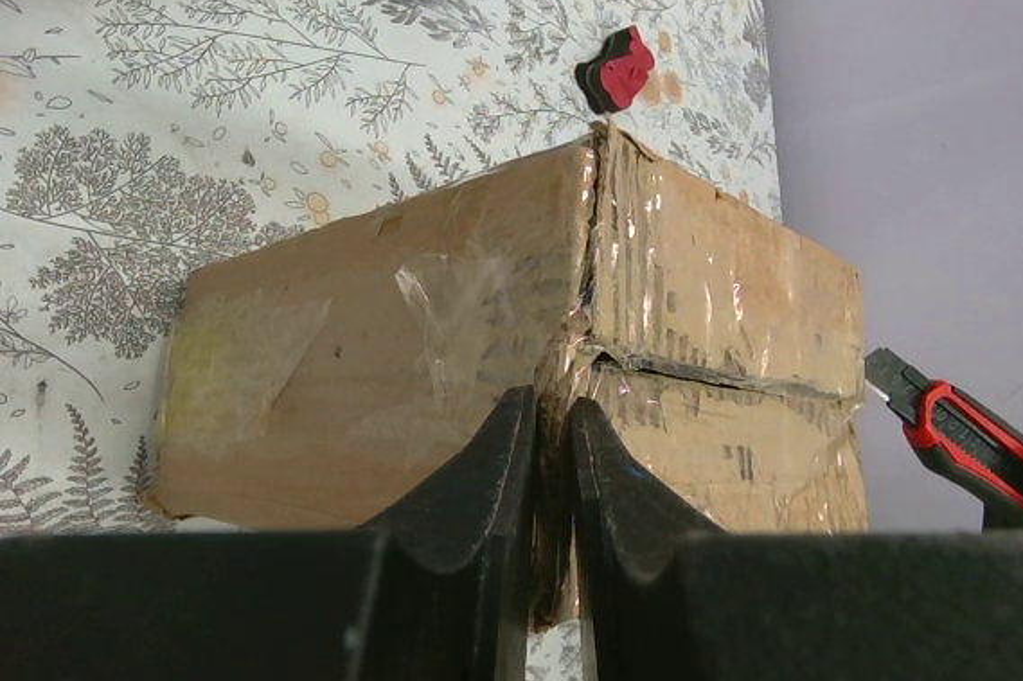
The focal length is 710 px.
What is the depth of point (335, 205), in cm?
35.0
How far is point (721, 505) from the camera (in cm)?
18.7
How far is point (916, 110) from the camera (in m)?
0.71
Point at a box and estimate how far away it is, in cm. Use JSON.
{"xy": [342, 356], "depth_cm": 19.1}
